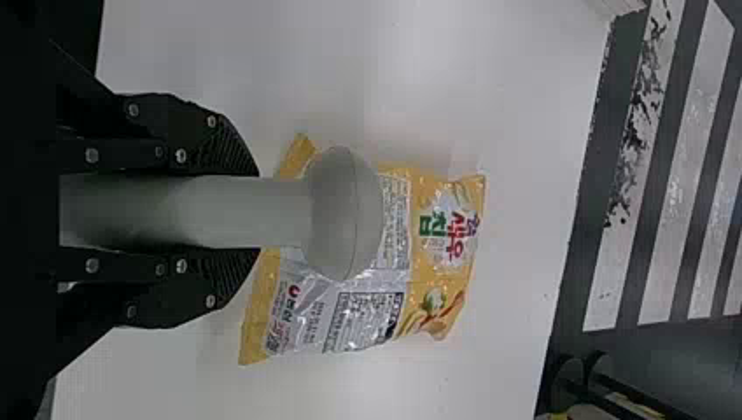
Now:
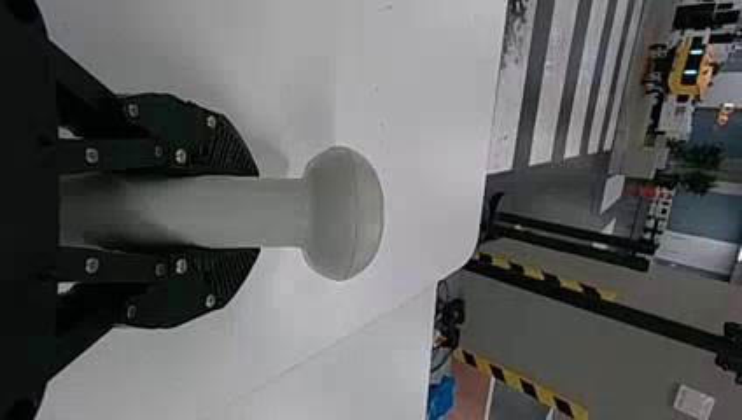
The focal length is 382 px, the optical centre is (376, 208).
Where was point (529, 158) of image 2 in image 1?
[638, 316]
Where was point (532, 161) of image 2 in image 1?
[643, 320]
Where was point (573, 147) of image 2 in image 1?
[701, 306]
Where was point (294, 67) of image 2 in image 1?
[387, 390]
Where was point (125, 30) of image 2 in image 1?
[312, 400]
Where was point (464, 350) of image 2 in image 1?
out of view
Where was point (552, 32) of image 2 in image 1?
[668, 191]
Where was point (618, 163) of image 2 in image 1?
out of view
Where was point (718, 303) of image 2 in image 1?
out of view
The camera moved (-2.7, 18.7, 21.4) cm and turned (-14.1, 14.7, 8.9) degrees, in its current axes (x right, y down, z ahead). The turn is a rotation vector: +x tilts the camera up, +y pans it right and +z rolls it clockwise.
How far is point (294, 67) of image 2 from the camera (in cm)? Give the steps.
Same point in image 1: (387, 390)
Lens distortion: small
Corrected for the turn = (387, 390) rotated by (14.1, -14.7, -8.9) degrees = (310, 291)
Parallax in y = 291 − 67 = 224 px
Pixels from centre = 291 − 208 = 83 px
Depth = (focal length × move down − pixels from centre × move ahead) / parallax = (382 × 18.7 − 83 × 21.4) / 224 = (7143.4 − 1776.2) / 224 = 5367.2 / 224 = 24.0 cm
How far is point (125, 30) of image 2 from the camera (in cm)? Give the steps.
Same point in image 1: (312, 400)
Lens distortion: small
Corrected for the turn = (312, 400) rotated by (14.1, -14.7, -8.9) degrees = (239, 316)
Parallax in y = 316 − 30 = 286 px
Pixels from centre = 316 − 208 = 108 px
Depth = (focal length × move down − pixels from centre × move ahead) / parallax = (382 × 18.7 − 108 × 21.4) / 286 = (7143.4 − 2311.2) / 286 = 4832.2 / 286 = 16.9 cm
